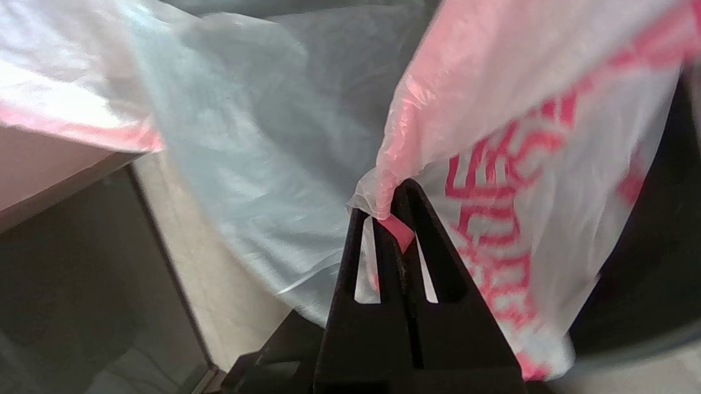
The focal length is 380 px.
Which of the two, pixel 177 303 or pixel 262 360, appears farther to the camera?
pixel 177 303

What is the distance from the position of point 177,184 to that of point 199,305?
1.119ft

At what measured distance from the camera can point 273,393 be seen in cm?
39.7

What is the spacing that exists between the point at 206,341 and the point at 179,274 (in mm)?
244

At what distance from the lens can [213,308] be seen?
2.886ft

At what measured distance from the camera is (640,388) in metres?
0.489

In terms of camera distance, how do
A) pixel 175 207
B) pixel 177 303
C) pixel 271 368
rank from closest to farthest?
1. pixel 271 368
2. pixel 175 207
3. pixel 177 303

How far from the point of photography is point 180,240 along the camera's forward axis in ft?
2.558

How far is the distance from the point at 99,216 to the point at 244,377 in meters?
0.456

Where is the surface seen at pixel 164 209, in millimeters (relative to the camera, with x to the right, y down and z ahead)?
(-358, 25, 742)

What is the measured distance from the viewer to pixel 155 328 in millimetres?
924

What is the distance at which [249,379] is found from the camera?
0.445 metres

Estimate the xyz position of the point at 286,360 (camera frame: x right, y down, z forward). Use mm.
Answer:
(-73, 184, 431)

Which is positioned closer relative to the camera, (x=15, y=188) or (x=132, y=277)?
(x=15, y=188)

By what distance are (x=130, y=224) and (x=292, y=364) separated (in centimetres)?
52.0

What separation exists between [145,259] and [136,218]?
4.27 inches

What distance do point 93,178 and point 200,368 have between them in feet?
2.293

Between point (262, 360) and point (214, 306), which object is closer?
point (262, 360)

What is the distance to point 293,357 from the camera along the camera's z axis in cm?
42.5

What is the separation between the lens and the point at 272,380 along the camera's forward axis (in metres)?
0.411

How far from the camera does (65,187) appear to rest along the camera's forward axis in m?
0.535

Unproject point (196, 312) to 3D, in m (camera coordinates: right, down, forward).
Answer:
(-0.371, 0.279, 0.926)

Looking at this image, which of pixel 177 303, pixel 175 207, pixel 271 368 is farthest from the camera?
pixel 177 303
